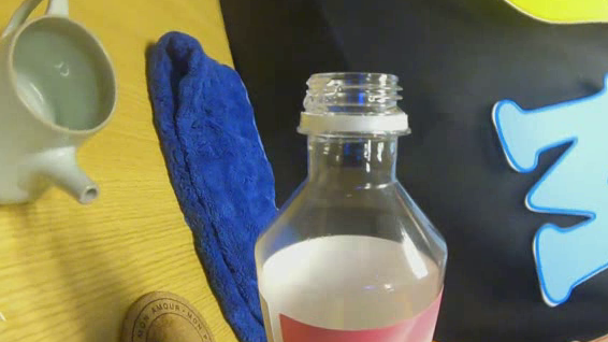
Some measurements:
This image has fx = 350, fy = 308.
The spot at (216, 17) is it farther from camera than the spot at (288, 318)?
[A] Yes
[B] No
Answer: A
Estimate how far from the lens the spot at (168, 308) is.
[A] 100 mm
[B] 56 mm
[C] 178 mm
Answer: C
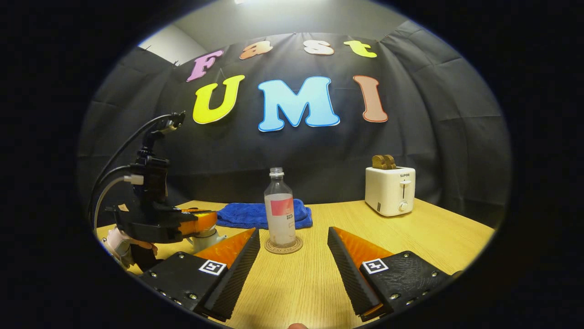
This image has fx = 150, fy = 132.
The spot at (274, 98) is it farther from camera than the spot at (276, 225)?
[A] Yes
[B] No
Answer: A
Estimate how far from the lens the spot at (232, 88) is.
[A] 636 mm
[B] 1285 mm
Answer: A
